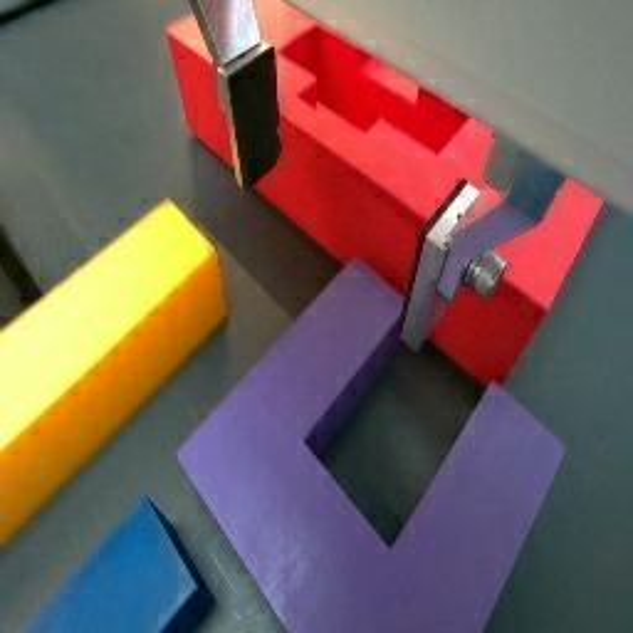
Q: How far apart, point to point, are pixel <446, 290> and pixel <105, 557> in m? Digits only.
A: 0.124
Q: Out of pixel <446, 290> and pixel <342, 137>, which is closer in?
A: pixel <446, 290>
Q: I'm trying to figure out if pixel <399, 139> or pixel <105, 557> is closer to the camera. Which?
A: pixel <105, 557>
Q: how far away is pixel <616, 461> from the camera in this shot
I need it in m. Digits only.
A: 0.165
Q: What's the distance to pixel <411, 421> from the camera position in m? Digits only.
A: 0.174
Q: Depth of pixel <483, 144> from the viewer in m? Digits only.
A: 0.176
Q: Quick check: how far is pixel <616, 461> from pixel <411, 421> in m? Digits only.
A: 0.088
Q: How far from pixel <483, 144> is pixel <342, 137> in m? Digits only.
A: 0.065
